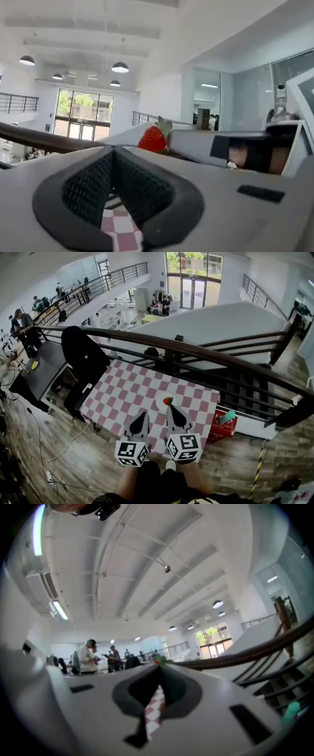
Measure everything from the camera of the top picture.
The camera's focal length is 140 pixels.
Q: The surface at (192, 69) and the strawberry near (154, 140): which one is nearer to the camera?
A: strawberry near (154, 140)
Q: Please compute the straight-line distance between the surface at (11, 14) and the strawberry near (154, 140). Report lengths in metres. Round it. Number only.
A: 5.2
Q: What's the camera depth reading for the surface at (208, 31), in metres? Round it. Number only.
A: 2.0
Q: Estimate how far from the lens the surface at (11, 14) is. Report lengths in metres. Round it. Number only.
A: 1.7
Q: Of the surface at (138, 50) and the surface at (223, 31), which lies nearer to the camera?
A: surface at (223, 31)
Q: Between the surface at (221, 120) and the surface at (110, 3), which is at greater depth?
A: surface at (221, 120)
